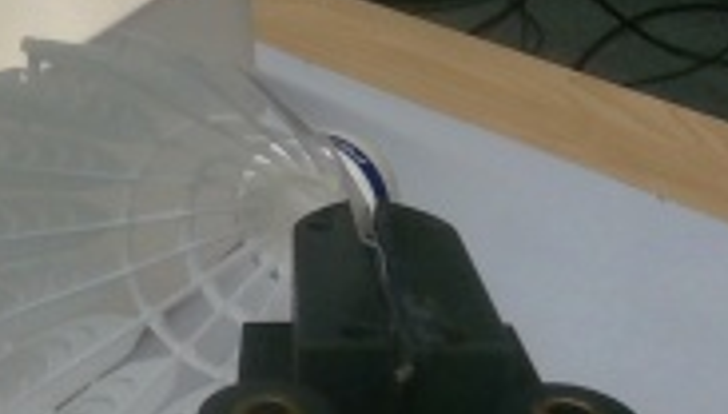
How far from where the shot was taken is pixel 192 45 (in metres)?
0.282

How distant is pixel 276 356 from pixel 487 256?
29.4 cm

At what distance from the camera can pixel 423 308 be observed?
89 millimetres

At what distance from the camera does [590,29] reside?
5.370 ft

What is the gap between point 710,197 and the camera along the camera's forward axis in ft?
1.429

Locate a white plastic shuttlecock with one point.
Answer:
(97,248)

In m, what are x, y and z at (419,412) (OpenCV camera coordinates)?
(0.005, 0.019, 0.080)

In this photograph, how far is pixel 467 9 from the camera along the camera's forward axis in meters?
1.698

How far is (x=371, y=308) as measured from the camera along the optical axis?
88 mm

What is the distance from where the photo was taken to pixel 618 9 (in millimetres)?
1682

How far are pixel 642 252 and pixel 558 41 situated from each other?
1292 millimetres

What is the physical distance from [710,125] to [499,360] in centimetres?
43.2

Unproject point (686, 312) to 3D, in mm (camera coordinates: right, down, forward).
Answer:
(127, 42, 358)

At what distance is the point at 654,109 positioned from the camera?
485 mm
